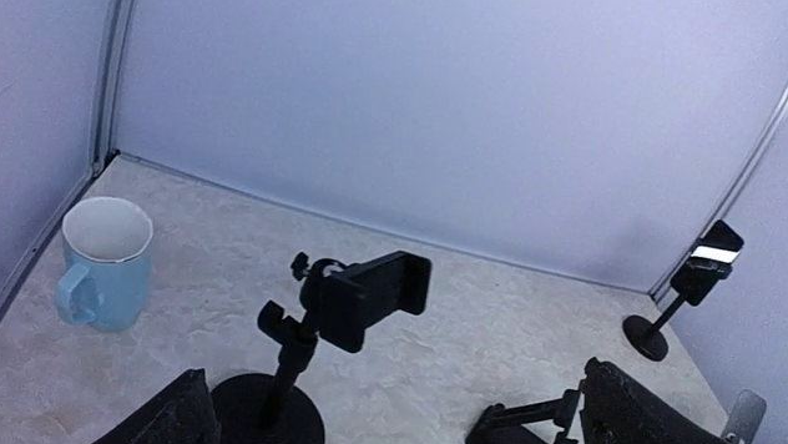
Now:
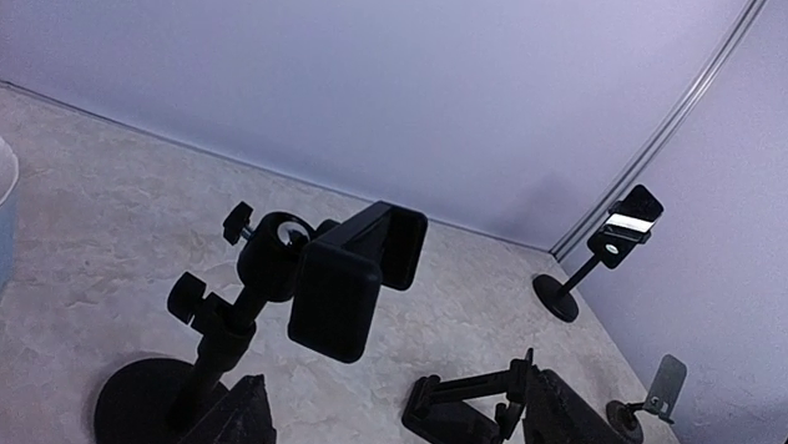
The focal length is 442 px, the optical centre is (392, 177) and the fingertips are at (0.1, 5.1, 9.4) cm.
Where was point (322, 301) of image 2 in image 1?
[335, 313]
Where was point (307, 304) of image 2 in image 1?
[326, 314]
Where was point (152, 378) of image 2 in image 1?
[248, 387]
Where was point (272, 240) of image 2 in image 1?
[319, 277]
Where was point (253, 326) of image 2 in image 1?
[315, 338]
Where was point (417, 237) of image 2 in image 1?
[424, 275]
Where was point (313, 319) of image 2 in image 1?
[329, 323]
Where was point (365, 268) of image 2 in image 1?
[357, 291]
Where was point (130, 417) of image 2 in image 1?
[227, 414]
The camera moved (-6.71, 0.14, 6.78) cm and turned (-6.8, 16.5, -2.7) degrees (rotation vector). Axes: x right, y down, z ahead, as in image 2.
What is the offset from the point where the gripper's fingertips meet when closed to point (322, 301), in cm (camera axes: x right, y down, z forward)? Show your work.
Match in image 1: (335, 313)
Lens distortion: small
Without the rotation = (335, 313) rotated by (6.8, -16.5, 2.7) degrees = (195, 260)
Disparity in x = 195 - 322 = -127 px
Pixels from centre = 195 - 392 = -197 px
Depth = (focal length * move right - pixels from centre * move ahead) / disparity = (442 * (-6.71) - (-197) * 6.78) / (-127) = (-2965.82 - (-1335.66)) / (-127) = -1630.16 / (-127) = 12.8 cm
Right of the camera = (x - centre x) * depth / focal length = (322 - 392) * 12.8 / 442 = -2.0 cm
Down from the camera = (y - centre y) * depth / focal length = (301 - 177) * 12.8 / 442 = 3.6 cm
Offset = (right, down, depth) - fingertips = (-2.0, 3.6, 12.8) - (0.1, 5.1, 9.4) = (-2.1, -1.5, 3.4) cm
If I closed now, would that point be between the fingertips? no
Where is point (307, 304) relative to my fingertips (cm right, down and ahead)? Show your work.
Match in image 1: (326, 314)
Lens distortion: small
Without the rotation = (326, 314) rotated by (6.8, -16.5, 2.7) degrees = (184, 261)
Disparity in x = 184 - 307 = -123 px
Pixels from centre = 184 - 392 = -208 px
Depth = (focal length * move right - pixels from centre * move ahead) / disparity = (442 * (-6.71) - (-208) * 6.78) / (-123) = (-2965.82 - (-1410.24)) / (-123) = -1555.58 / (-123) = 12.6 cm
Right of the camera ≈ -2.6 cm
Down from the camera ≈ 3.8 cm
Offset = (right, down, depth) - fingertips = (-2.6, 3.8, 12.6) - (0.1, 5.1, 9.4) = (-2.7, -1.3, 3.2) cm
If I closed now, would that point be between the fingertips? no
